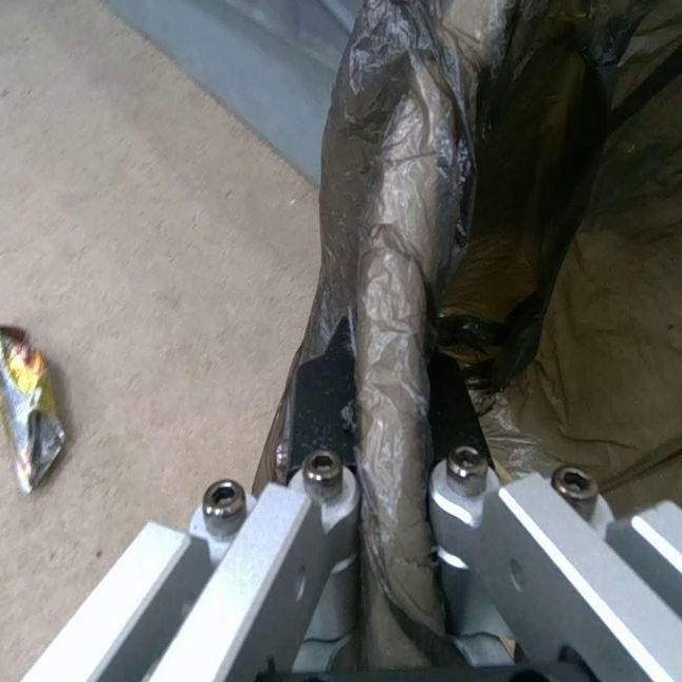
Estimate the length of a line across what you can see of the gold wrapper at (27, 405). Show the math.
True size ≈ 17.2 cm
Edge pixels: (7, 326), (45, 473)
Size in the image = √((45 − 7)² + (473 − 326)²) = 152 px
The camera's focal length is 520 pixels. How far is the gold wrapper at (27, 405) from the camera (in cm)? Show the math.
Distance from the camera = focal length × true size / size in the image = 520 × 17.2 / 152 = 58.8 cm
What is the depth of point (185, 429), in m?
0.571
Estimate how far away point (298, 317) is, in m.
0.637
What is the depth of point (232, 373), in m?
0.605
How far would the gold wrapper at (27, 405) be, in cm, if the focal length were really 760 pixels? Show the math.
Distance from the camera = focal length × true size / size in the image = 760 × 17.2 / 152 = 86.0 cm
